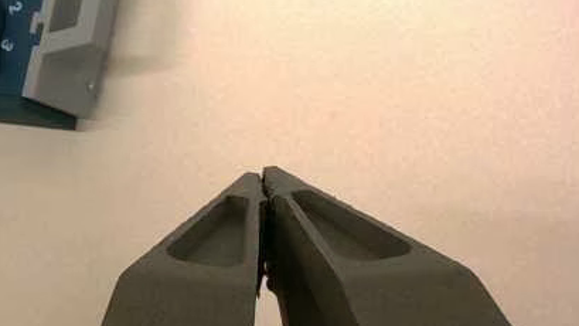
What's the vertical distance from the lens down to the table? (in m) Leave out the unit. 0.422
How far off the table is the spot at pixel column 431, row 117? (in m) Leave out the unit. 0.000
